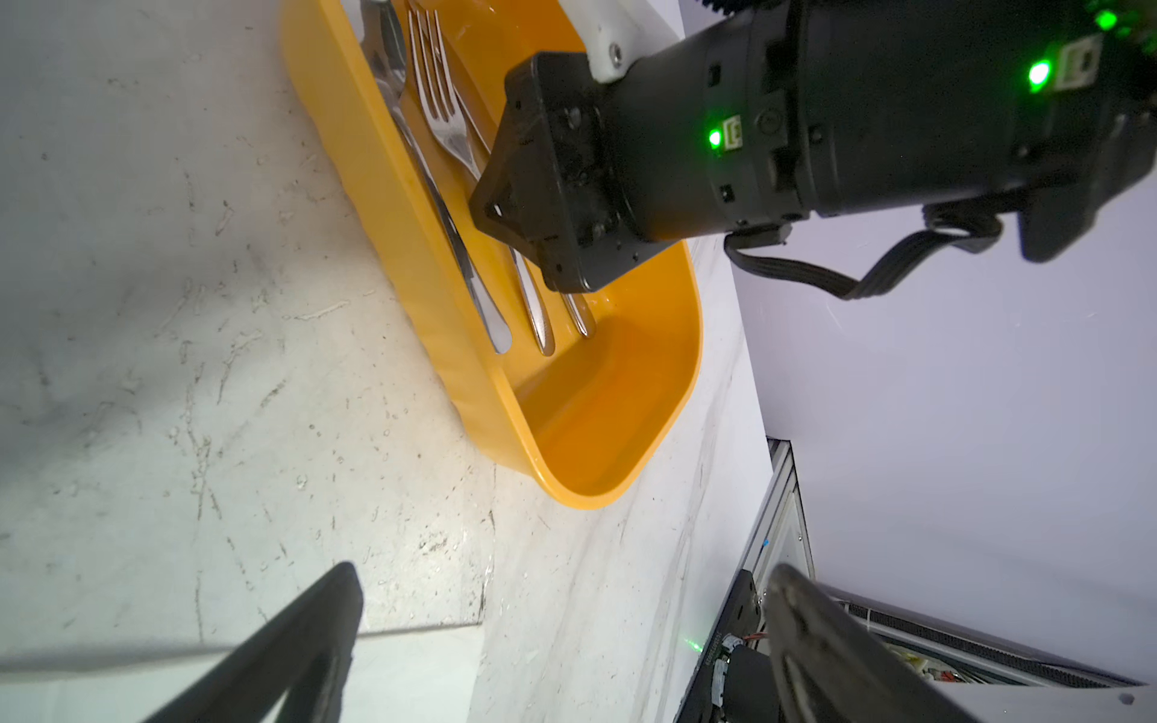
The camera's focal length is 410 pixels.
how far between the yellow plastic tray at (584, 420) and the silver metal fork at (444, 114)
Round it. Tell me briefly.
Just about 17 cm.
